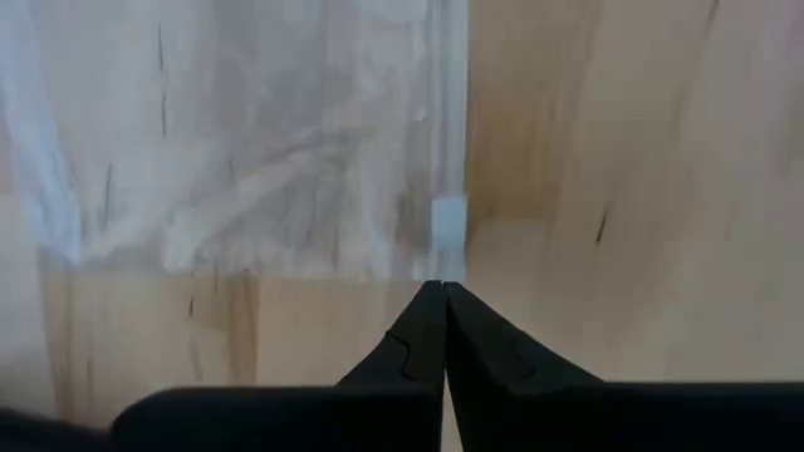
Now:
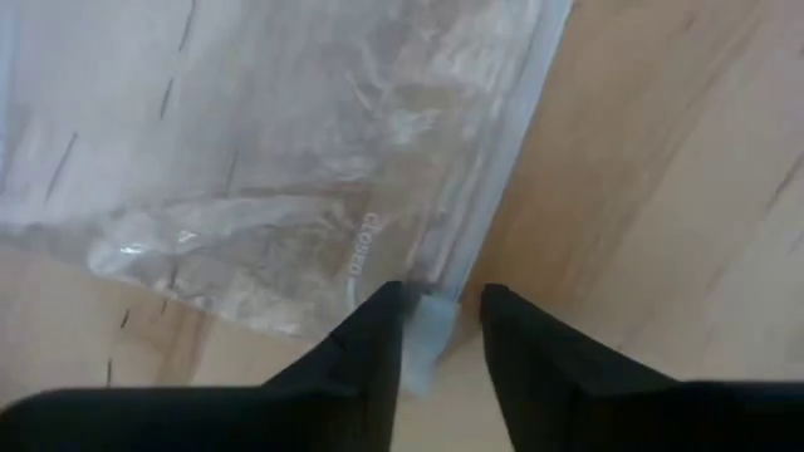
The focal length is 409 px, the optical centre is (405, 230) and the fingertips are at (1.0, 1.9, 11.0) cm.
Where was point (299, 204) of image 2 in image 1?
[302, 159]
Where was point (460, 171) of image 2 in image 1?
[424, 73]
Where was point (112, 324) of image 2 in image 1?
[181, 315]
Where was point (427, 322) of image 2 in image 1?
[443, 220]
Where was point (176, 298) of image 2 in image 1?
[234, 271]
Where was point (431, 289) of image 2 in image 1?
[436, 194]
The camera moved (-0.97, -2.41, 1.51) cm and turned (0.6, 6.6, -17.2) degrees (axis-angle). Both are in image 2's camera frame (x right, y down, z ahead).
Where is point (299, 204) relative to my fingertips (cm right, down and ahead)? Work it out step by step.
Match in image 1: (302, 159)
Lens distortion: small
Without the rotation = (302, 159) rotated by (-0.6, -6.6, 17.2) degrees = (277, 126)
Parallax in y = 126 - 204 = -78 px
Pixels from centre = 126 - 230 = -104 px
Depth = (focal length × move down - pixels from centre × move ahead) / parallax = (409 × (-2.41) - (-104) × 1.51) / (-78) = (-985.69 - (-157.04)) / (-78) = -828.65 / (-78) = 10.6 cm
Right of the camera = (x - centre x) × depth / focal length = (299 - 405) × 10.6 / 409 = -2.7 cm
Down from the camera = (y - centre y) × depth / focal length = (204 - 230) × 10.6 / 409 = -0.7 cm
Offset = (right, down, depth) - fingertips = (-2.7, -0.7, 10.6) - (1.0, 1.9, 11.0) = (-3.7, -2.6, -0.4) cm
Is that point where the fingertips would close? no
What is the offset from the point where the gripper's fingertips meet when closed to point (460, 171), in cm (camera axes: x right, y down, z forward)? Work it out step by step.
Match in image 1: (424, 73)
Lens distortion: small
Without the rotation = (424, 73) rotated by (-0.6, -6.6, 17.2) degrees = (422, 84)
Parallax in y = 84 - 171 = -87 px
Pixels from centre = 84 - 230 = -146 px
Depth = (focal length × move down - pixels from centre × move ahead) / parallax = (409 × (-2.41) - (-146) × 1.51) / (-87) = (-985.69 - (-220.46)) / (-87) = -765.23 / (-87) = 8.8 cm
Right of the camera = (x - centre x) × depth / focal length = (460 - 405) × 8.8 / 409 = 1.2 cm
Down from the camera = (y - centre y) × depth / focal length = (171 - 230) × 8.8 / 409 = -1.3 cm
Offset = (right, down, depth) - fingertips = (1.2, -1.3, 8.8) - (1.0, 1.9, 11.0) = (0.2, -3.2, -2.2) cm
Is that point where the fingertips would close? no
